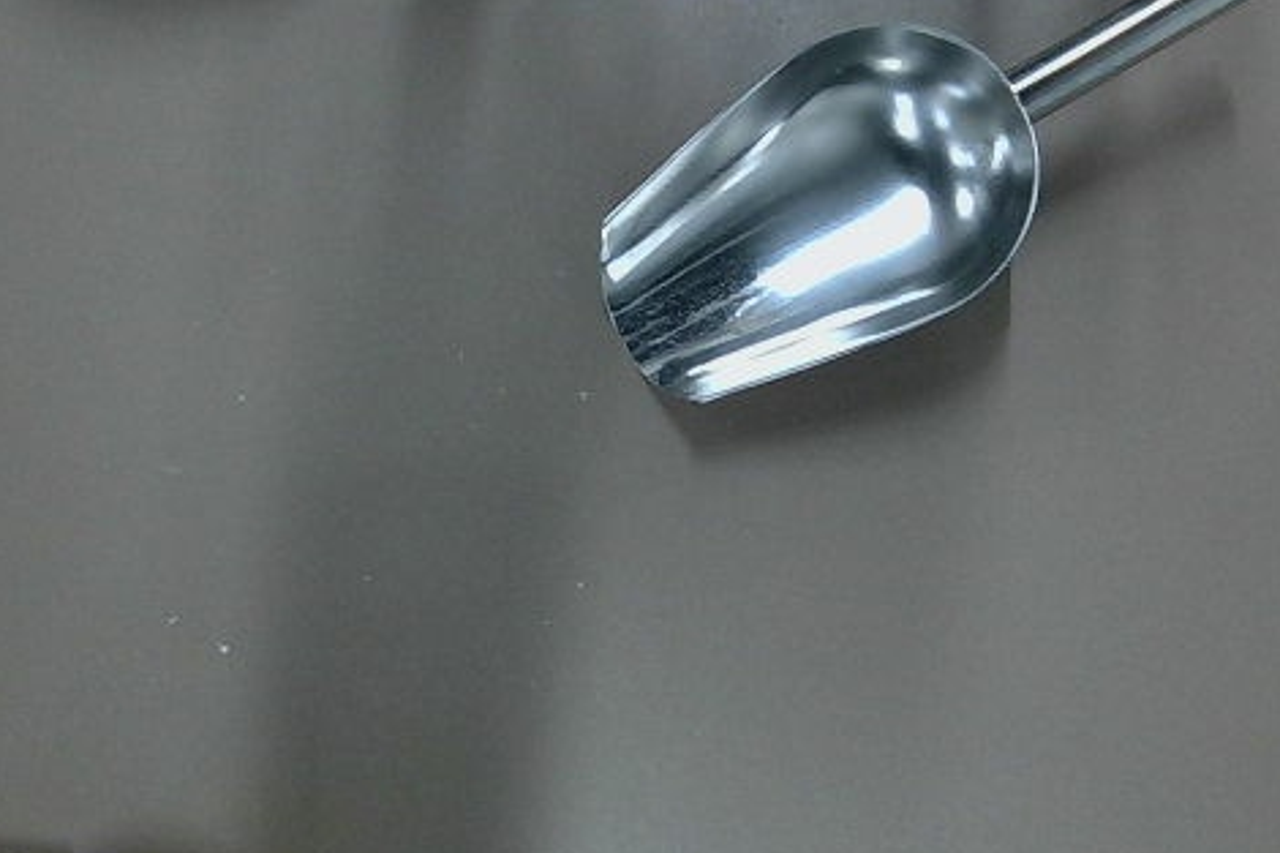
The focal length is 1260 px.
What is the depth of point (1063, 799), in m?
0.41
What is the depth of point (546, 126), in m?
0.44
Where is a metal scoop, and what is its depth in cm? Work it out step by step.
Location: (856, 194)
Opposite edges: (893, 25), (1009, 257)
Apparent span = √((1009 − 893)² + (257 − 25)²) = 259 px
True span ≈ 8.3 cm
Distance = focal length × true span ÷ apparent span = 1260 × 8.3 ÷ 259 = 40.4 cm
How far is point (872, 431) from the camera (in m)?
0.42
